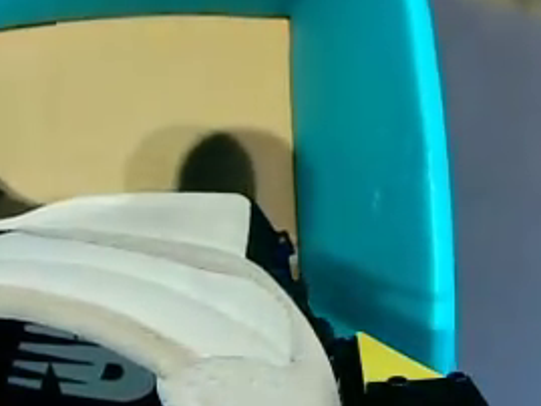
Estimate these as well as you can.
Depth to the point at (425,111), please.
11.9 cm

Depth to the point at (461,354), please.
27.7 cm

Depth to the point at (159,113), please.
23.2 cm

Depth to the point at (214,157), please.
23.9 cm

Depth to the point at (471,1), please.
28.4 cm

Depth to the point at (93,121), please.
22.4 cm

